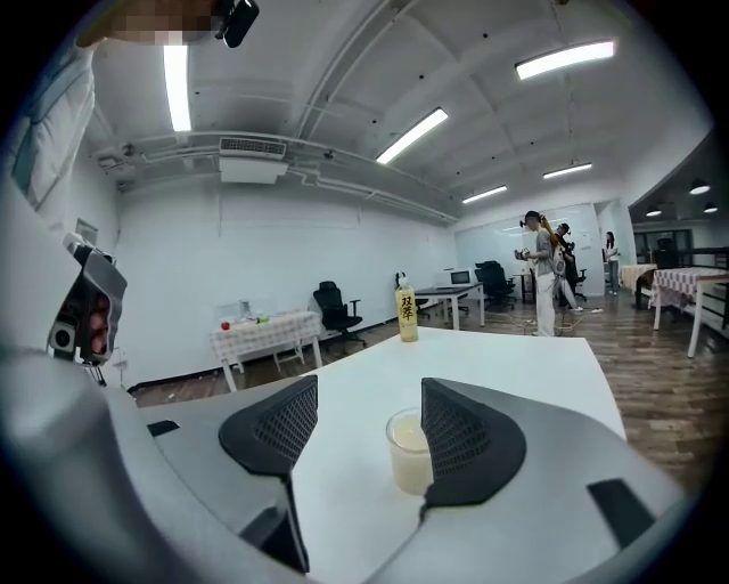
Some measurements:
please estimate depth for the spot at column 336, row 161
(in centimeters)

Depth: 270.0 cm.

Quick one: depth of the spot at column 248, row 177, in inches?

I'd say 75.8 in.

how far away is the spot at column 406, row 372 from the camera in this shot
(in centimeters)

37.4 cm.

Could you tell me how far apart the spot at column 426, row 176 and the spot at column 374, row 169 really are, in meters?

roughly 1.483 m

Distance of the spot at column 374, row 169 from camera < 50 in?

No

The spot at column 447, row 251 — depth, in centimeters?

The spot at column 447, row 251 sits about 537.0 cm away.

